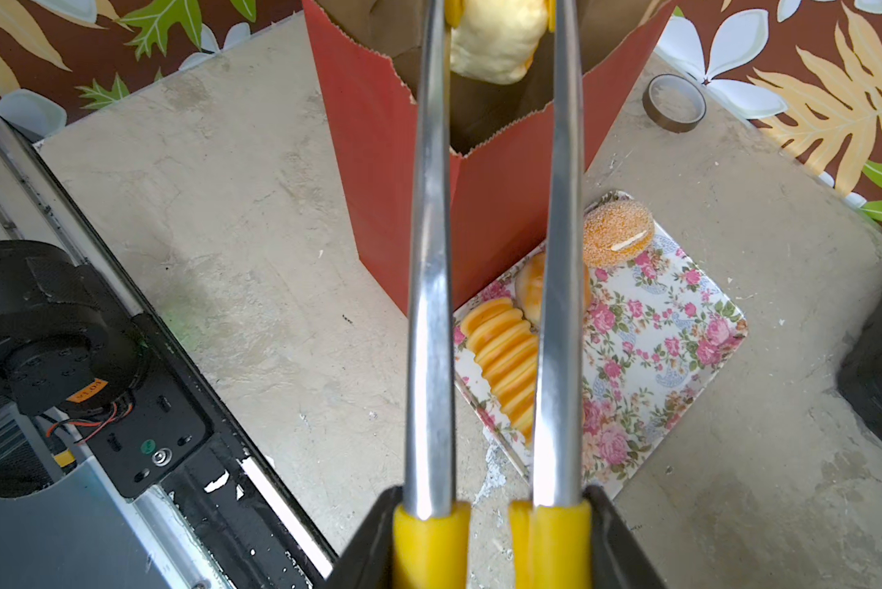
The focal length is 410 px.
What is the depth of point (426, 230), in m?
0.084
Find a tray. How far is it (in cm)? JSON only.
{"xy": [663, 323], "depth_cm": 45.3}
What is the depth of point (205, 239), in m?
0.415
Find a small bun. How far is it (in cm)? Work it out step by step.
Position in the image: (619, 225)
Opposite edges: (619, 200), (619, 264)
Span in pixels = 264 - 200 = 64 px
Actual span ~ 6.4 cm
Distance = focal length * actual span / span in pixels = 410 * 6.4 / 64 = 41.0 cm
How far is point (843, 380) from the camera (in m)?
0.445
